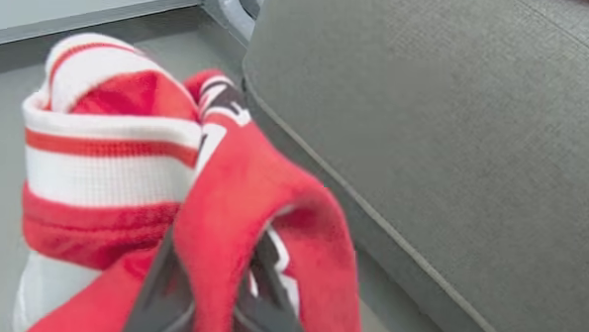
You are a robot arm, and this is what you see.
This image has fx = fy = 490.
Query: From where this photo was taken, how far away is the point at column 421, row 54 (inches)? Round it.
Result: approx. 18 inches
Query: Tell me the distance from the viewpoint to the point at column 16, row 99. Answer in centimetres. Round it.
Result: approx. 65 centimetres
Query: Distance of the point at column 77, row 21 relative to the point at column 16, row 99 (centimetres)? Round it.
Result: approx. 15 centimetres
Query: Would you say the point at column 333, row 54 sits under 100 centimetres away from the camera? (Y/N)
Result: Y
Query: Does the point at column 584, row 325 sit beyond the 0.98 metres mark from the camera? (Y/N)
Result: N
